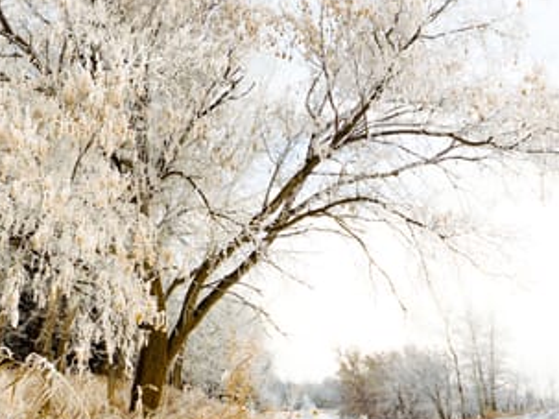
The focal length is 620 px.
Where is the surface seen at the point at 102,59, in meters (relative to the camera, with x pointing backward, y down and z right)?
(-7.28, -1.82, -2.15)

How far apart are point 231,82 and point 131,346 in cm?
379

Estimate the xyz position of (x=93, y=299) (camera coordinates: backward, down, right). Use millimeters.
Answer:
(-7154, 1087, -2247)

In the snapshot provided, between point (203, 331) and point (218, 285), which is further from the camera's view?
point (203, 331)

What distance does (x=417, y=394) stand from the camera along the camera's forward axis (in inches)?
1783

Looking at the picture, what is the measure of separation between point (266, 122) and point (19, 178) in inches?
155

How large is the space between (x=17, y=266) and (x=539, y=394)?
5985 cm

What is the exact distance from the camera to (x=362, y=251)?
8928mm

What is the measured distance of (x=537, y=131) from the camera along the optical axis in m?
8.36

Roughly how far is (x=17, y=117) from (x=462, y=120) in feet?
18.0

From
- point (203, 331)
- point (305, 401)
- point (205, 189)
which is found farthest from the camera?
point (203, 331)

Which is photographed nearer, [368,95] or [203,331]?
[368,95]

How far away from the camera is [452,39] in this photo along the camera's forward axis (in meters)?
8.69

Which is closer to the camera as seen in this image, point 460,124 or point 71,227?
point 71,227

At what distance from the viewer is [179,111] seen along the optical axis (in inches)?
287

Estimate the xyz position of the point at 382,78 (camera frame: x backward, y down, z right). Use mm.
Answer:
(-8297, -1599, 1140)

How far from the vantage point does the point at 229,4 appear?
8.67 meters

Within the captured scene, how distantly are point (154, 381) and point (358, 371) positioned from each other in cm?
4149

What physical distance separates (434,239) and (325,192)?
1434 millimetres

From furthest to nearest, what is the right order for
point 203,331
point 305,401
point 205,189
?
point 203,331 > point 205,189 > point 305,401

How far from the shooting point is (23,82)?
6880mm

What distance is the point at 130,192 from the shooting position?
718cm

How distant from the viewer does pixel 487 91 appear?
835 centimetres
